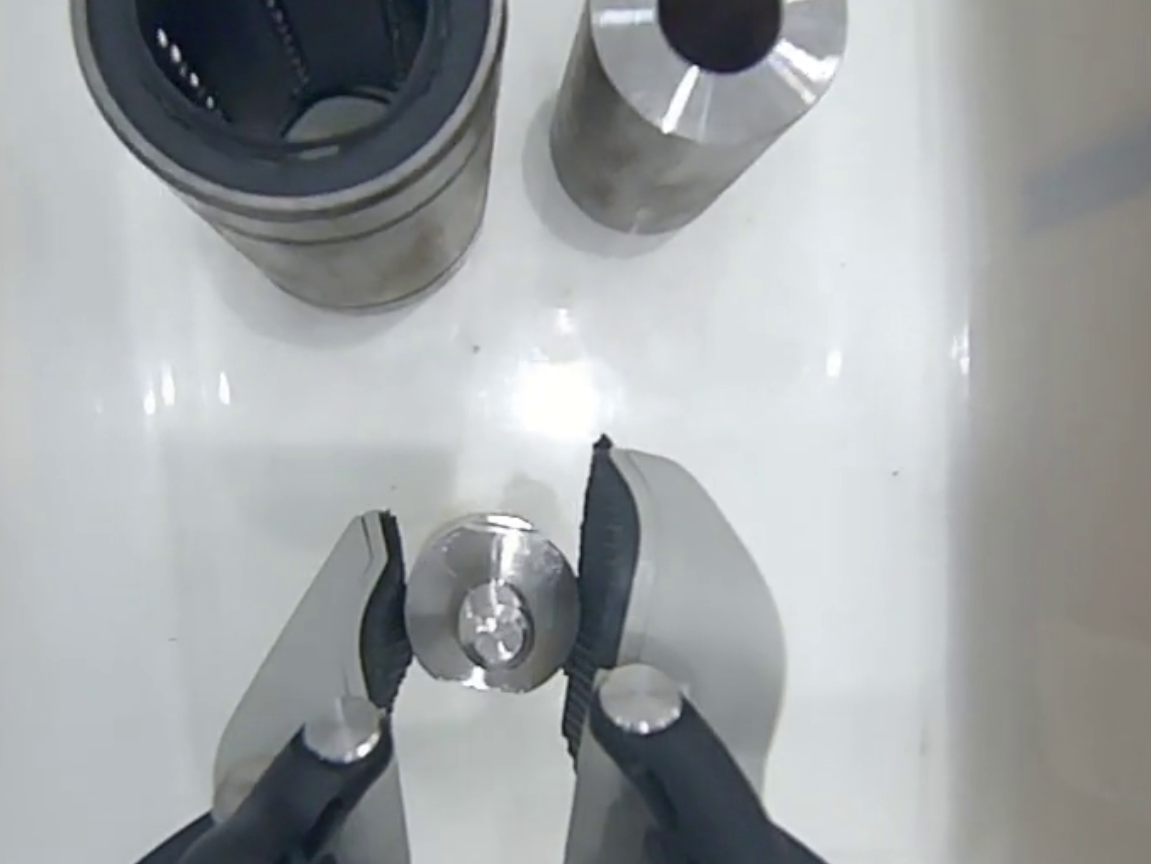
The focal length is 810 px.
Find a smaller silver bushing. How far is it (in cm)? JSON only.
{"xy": [718, 11], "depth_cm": 11.9}
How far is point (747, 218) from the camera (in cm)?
16.7
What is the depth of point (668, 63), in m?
0.113
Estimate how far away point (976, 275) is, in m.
0.166
